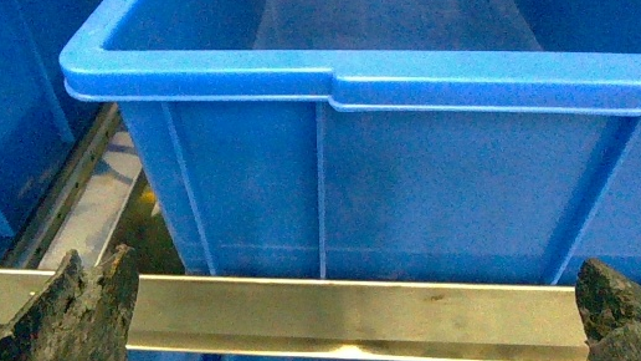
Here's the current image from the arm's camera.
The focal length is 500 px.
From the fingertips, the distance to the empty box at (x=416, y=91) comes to 9.6 centimetres.
